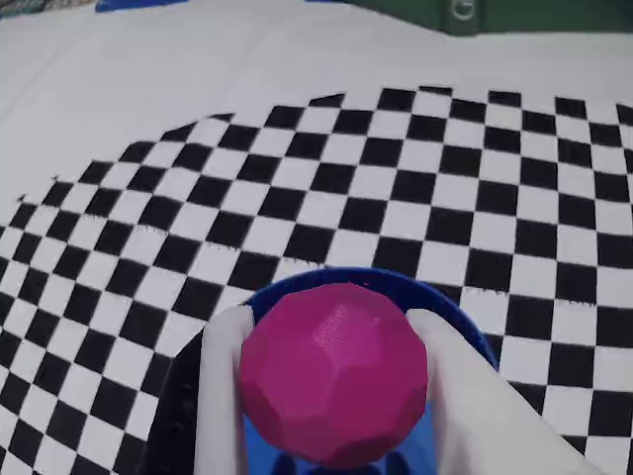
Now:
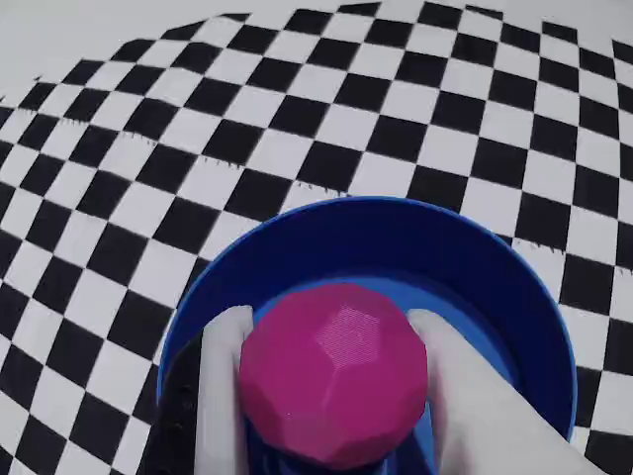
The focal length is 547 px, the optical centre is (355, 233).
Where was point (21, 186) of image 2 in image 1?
[54, 272]
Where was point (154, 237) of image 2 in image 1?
[173, 309]
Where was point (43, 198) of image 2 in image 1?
[75, 282]
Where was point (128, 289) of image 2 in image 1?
[154, 352]
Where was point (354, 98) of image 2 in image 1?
[326, 184]
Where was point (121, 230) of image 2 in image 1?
[144, 305]
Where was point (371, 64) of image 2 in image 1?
[339, 152]
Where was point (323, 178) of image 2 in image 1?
[305, 254]
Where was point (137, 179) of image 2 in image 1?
[154, 264]
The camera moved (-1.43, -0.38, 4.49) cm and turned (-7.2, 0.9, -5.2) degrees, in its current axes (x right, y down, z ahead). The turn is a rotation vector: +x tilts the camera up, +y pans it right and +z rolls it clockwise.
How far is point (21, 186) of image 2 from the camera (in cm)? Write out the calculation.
In image 1: (54, 272)
Lens distortion: too large to triangulate
Estimated depth ≈ 19.6 cm
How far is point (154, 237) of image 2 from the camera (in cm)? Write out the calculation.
In image 1: (173, 309)
Lens distortion: too large to triangulate
Estimated depth ≈ 18.3 cm
